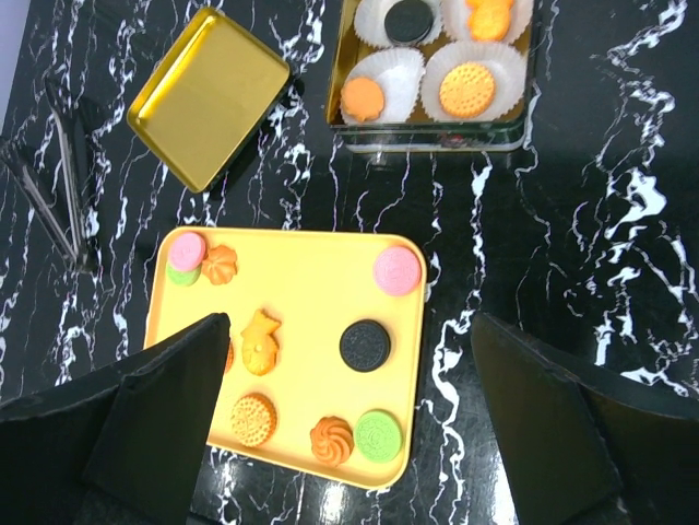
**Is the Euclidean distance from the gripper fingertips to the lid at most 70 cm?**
yes

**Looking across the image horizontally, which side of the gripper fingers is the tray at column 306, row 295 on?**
left

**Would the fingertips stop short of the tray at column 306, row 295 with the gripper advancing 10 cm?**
yes

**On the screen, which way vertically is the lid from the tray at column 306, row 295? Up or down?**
up

